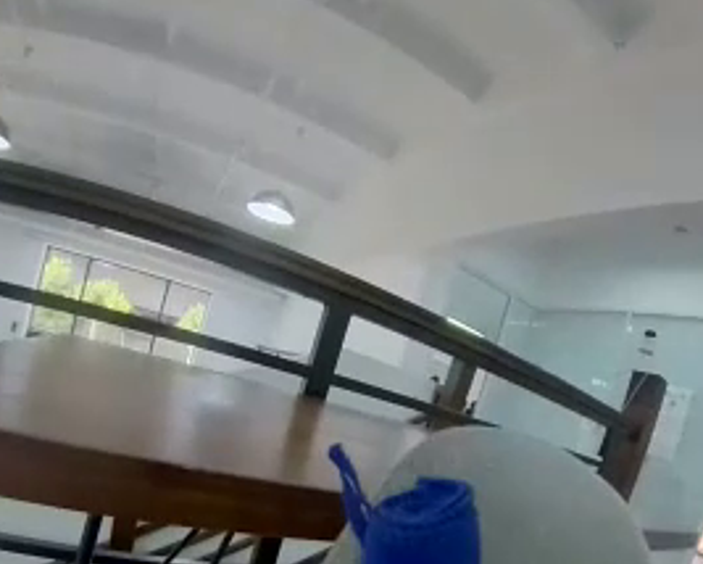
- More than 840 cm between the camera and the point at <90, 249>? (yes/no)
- no
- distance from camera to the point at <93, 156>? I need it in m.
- Approximately 5.688 m.
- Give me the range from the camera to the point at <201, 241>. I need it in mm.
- Roughly 786 mm from the viewpoint.
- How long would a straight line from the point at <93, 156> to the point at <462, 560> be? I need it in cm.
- approx 714.1 cm
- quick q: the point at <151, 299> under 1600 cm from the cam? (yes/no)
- yes
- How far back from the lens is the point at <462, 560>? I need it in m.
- Close to 0.106 m.
